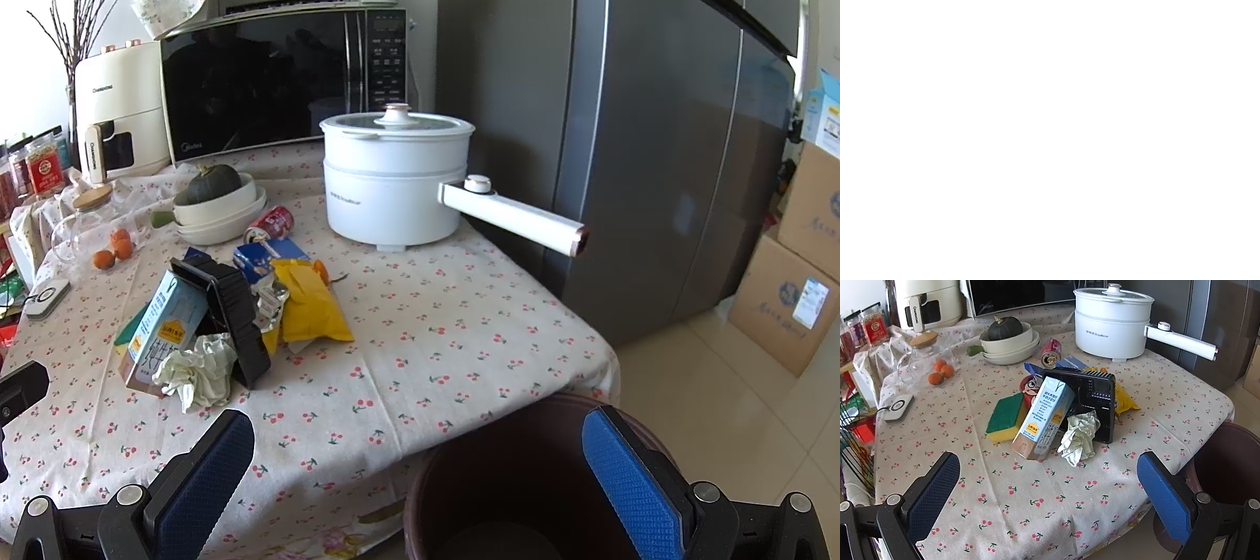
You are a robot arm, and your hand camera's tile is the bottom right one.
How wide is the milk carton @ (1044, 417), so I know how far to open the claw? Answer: About 0.050m
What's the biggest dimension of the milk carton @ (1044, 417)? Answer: About 0.118m
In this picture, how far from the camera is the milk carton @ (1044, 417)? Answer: About 0.285m
